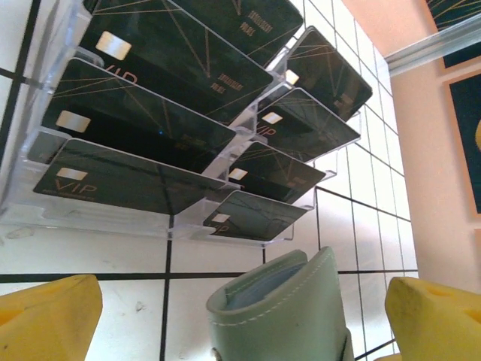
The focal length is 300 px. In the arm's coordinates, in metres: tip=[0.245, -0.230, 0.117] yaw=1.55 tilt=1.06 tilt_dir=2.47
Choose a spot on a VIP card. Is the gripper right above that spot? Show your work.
VIP card: at (89, 172)
Where the gripper would land: (97, 283)
Gap right in the picture ≈ -0.026 m
Gap up in the picture ≈ 0.049 m
Picture right, in the arm's axes = (cos(yaw), sin(yaw)) = (cos(1.55), sin(1.55)) = (0.021, 1.000)
Picture up, in the arm's axes = (-sin(yaw), cos(yaw)) = (-1.000, 0.021)
Move = gap right × picture right + gap up × picture up = -0.026 × (0.021, 1.000) + 0.049 × (-1.000, 0.021) = (-0.050, -0.025) m
Goal = tip + move = (0.245, -0.230) + (-0.050, -0.025) = (0.195, -0.255) m
Distance to move = √((-0.050)² + (-0.025)²) = 0.056 m
Lined up (within 0.02 m)? 0.056 ≥ 0.02, so no
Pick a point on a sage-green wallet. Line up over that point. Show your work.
Sage-green wallet: at (279, 312)
Where the gripper would land: (97, 283)
Gap right in the picture ≈ 0.016 m
Gap up in the picture ≈ -0.008 m
Picture right, in the arm's axes = (cos(yaw), sin(yaw)) = (cos(1.55), sin(1.55)) = (0.021, 1.000)
Picture up, in the arm's axes = (-sin(yaw), cos(yaw)) = (-1.000, 0.021)
Move = gap right × picture right + gap up × picture up = 0.016 × (0.021, 1.000) + (-0.008) × (-1.000, 0.021) = (0.008, 0.016) m
Goal = tip + move = (0.245, -0.230) + (0.008, 0.016) = (0.253, -0.214) m
Distance to move = √(0.008² + 0.016²) = 0.018 m
Lined up before the move (within 0.02 m)? 0.018 < 0.02, so yes
